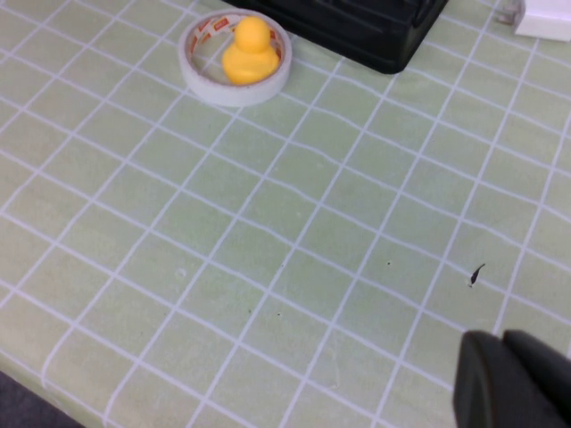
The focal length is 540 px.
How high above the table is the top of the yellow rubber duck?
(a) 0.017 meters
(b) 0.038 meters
(b) 0.038 meters
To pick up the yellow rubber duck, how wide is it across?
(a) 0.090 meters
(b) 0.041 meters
(b) 0.041 meters
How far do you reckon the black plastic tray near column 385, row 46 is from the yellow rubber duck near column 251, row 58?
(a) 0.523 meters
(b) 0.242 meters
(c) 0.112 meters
(c) 0.112 meters
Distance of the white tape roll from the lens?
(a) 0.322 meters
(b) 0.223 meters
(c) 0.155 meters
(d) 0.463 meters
(d) 0.463 meters
